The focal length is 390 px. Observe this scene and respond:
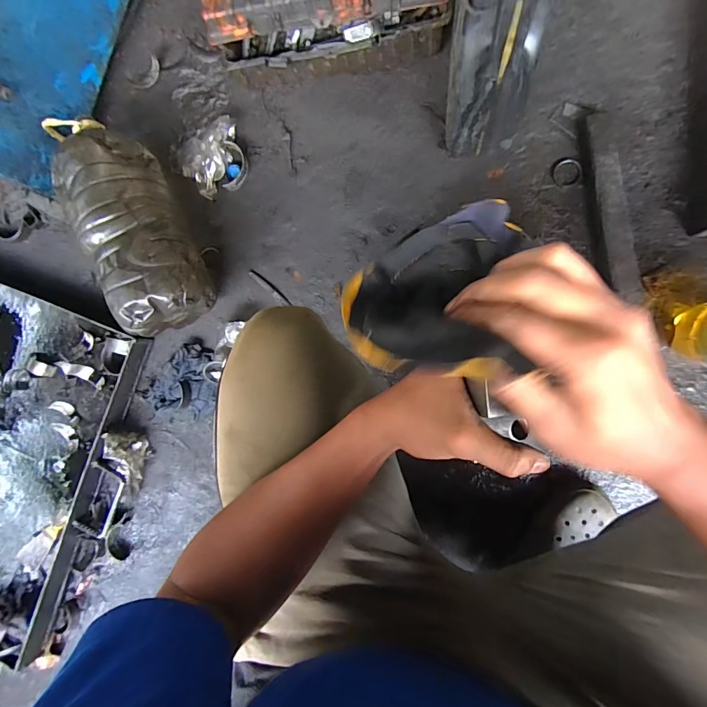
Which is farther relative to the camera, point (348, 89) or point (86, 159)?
point (348, 89)

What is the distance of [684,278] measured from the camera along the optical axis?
1.992 feet

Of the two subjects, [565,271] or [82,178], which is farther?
[82,178]

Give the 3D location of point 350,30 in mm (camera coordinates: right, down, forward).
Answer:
(-5, -515, 621)

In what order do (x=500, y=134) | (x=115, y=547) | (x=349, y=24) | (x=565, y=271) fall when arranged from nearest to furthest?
(x=565, y=271) < (x=500, y=134) < (x=349, y=24) < (x=115, y=547)

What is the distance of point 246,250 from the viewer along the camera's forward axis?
735mm

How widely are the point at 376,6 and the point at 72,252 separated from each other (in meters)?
0.75

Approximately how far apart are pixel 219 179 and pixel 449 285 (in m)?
0.64

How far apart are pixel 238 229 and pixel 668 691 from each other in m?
0.80

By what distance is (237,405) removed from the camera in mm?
350

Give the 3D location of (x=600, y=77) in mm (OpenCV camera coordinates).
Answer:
(405, -452, 638)

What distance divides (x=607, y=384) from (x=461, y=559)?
58.4cm

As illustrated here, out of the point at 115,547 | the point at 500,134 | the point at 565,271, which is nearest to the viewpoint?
the point at 565,271

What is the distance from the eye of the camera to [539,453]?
0.754ft

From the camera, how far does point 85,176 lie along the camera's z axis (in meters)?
0.62

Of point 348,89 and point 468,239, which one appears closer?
point 468,239

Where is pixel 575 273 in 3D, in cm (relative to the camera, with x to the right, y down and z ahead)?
(11.3, -4.1, 19.7)

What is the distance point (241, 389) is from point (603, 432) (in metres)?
0.27

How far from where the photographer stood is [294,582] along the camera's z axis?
0.32 metres

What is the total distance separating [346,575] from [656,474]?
0.27 meters

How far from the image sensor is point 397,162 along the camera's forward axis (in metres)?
0.69

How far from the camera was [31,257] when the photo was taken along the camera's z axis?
0.83m

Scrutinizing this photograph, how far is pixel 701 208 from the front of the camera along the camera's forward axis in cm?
57.1
